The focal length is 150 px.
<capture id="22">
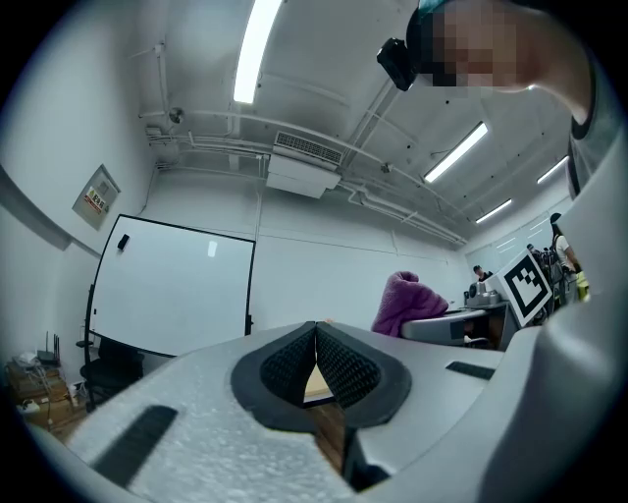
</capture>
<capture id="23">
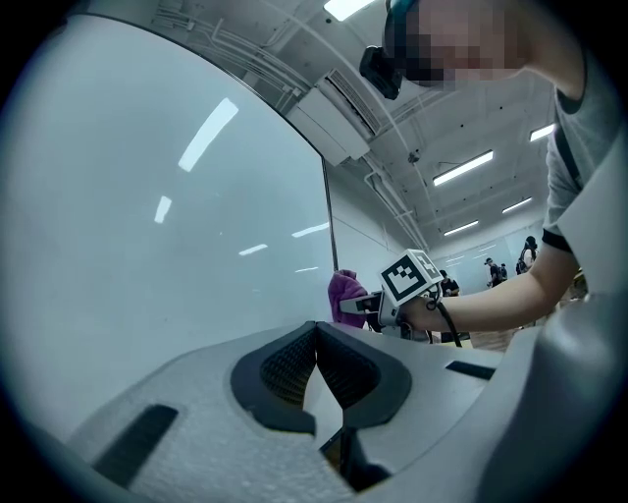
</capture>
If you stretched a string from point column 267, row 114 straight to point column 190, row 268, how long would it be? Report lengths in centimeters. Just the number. 47
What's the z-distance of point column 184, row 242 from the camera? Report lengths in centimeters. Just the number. 14
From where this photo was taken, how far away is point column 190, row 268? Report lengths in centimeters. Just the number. 14
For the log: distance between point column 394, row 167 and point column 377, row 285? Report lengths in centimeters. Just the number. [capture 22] 181
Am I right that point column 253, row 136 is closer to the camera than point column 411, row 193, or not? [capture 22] yes
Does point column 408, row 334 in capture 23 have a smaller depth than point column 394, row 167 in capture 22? yes
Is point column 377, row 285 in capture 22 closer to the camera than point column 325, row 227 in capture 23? no
